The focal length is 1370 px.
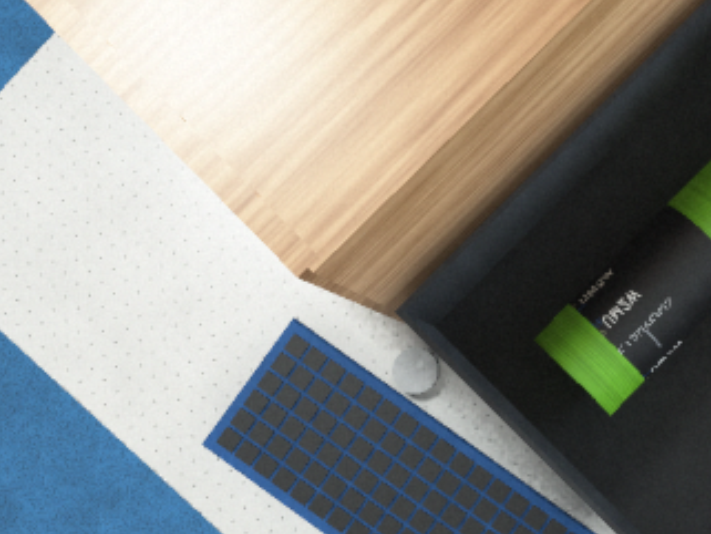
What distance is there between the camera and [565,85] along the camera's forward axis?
86.7cm

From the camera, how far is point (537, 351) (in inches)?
45.74

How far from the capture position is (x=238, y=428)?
1.181m

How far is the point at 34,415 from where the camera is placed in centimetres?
202.6

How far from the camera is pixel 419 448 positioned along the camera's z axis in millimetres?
1159
